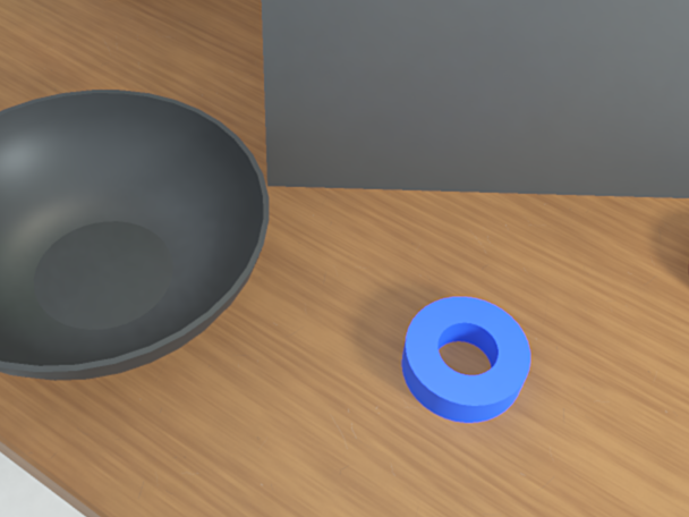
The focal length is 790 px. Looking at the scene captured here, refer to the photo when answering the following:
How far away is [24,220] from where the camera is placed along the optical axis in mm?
459

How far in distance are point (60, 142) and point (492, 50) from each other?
253 millimetres

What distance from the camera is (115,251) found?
0.457 m

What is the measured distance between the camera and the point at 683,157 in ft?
1.583

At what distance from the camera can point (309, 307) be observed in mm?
445

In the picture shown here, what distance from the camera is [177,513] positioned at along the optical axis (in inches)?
14.66

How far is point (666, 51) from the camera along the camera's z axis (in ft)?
1.372

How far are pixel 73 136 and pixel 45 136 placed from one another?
1.5 cm

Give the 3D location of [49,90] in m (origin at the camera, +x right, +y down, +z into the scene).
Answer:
(-0.200, -0.114, 0.542)

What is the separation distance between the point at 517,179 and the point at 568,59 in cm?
9.5

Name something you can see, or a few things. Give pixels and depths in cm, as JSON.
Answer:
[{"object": "bowl", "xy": [85, 234], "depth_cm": 46.3}]

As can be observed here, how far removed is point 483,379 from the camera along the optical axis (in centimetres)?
40.2

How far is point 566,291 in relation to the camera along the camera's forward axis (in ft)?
1.515

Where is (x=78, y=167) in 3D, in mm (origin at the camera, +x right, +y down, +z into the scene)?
(-157, -54, 474)
